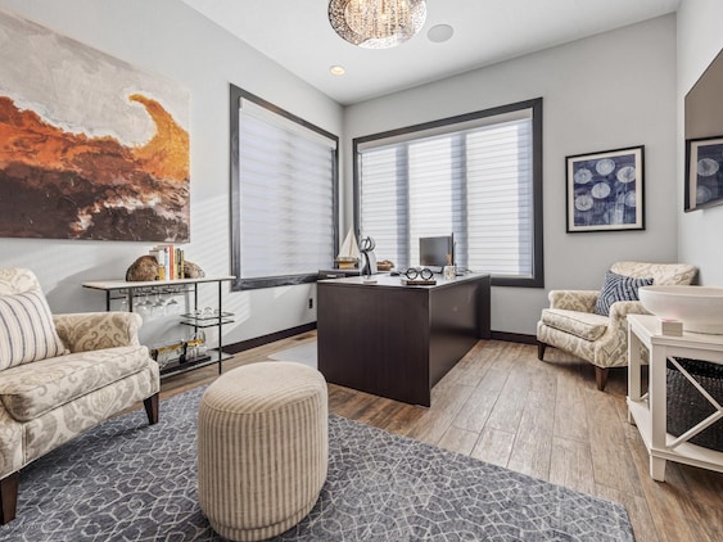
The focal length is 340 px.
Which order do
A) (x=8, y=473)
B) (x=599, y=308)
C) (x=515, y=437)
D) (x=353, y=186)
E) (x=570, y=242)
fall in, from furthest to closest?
(x=353, y=186) → (x=570, y=242) → (x=599, y=308) → (x=515, y=437) → (x=8, y=473)

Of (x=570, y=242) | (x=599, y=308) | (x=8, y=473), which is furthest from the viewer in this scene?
(x=570, y=242)

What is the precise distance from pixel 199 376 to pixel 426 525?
2.11 m

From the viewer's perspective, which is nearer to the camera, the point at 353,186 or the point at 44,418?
the point at 44,418

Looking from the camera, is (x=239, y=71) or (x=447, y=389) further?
(x=239, y=71)

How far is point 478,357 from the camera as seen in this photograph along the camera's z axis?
9.93ft

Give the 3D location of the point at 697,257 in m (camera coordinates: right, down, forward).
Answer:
(2.40, -0.10, 2.29)

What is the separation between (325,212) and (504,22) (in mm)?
2733

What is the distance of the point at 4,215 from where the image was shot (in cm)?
202

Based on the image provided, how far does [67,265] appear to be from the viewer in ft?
7.43

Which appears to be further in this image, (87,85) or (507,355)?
(507,355)

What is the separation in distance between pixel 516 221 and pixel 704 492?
107 inches

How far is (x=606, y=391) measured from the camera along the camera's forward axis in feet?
7.29

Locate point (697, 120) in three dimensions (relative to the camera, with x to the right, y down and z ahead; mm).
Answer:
(2144, -960, 2042)

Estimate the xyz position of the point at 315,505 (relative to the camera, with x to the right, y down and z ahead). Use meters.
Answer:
(-0.17, 0.87, 1.26)

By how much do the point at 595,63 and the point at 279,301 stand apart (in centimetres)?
391

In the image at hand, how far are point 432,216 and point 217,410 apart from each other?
347 cm

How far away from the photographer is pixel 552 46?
327cm

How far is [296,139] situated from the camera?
4.02 metres

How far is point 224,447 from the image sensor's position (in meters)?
1.10

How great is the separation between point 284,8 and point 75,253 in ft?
8.14

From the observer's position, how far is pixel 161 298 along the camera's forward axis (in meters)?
2.74

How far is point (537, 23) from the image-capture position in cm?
295
